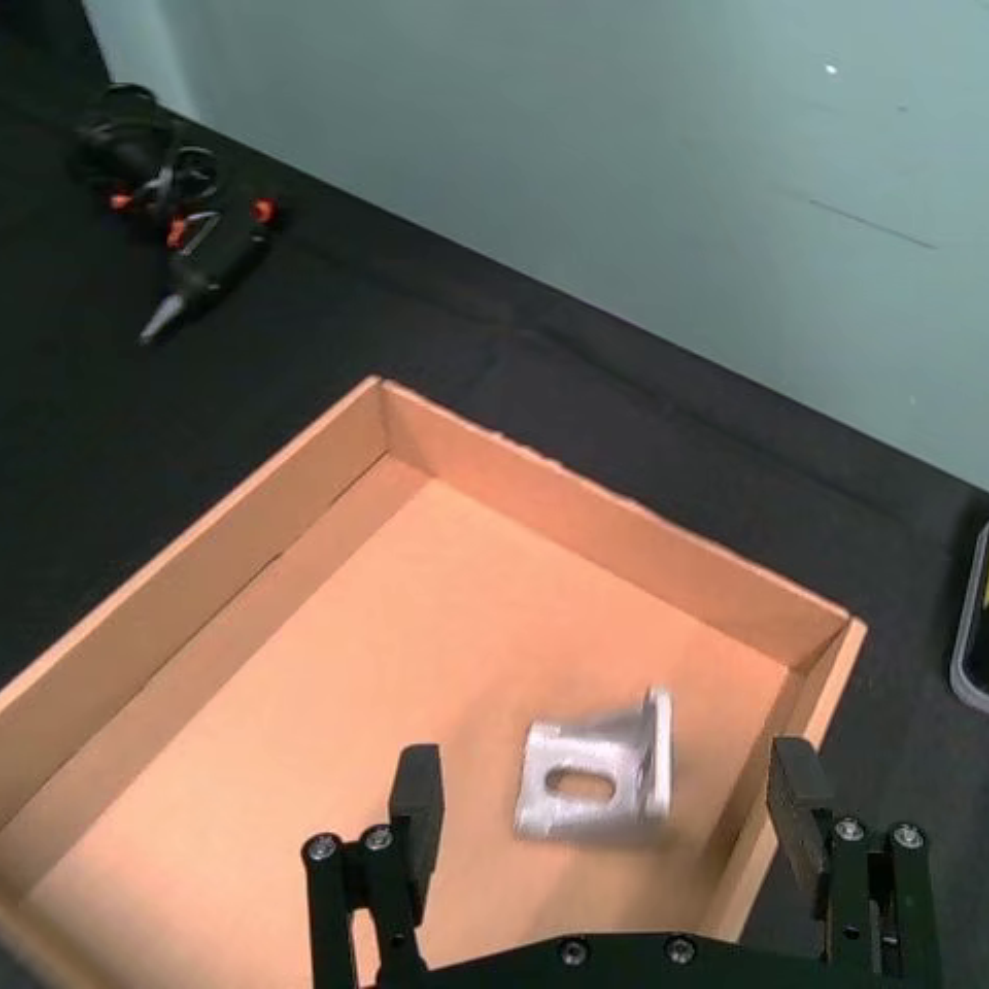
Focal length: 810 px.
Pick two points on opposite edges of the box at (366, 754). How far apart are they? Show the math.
Real span ≈ 20.2 cm
Opposite edges: (86, 616), (737, 937)
Span in pixels = √((737 - 86)² + (937 - 616)²) = 726 px
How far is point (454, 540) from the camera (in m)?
0.316
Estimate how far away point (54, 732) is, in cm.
24.0
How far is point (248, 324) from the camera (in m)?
0.389
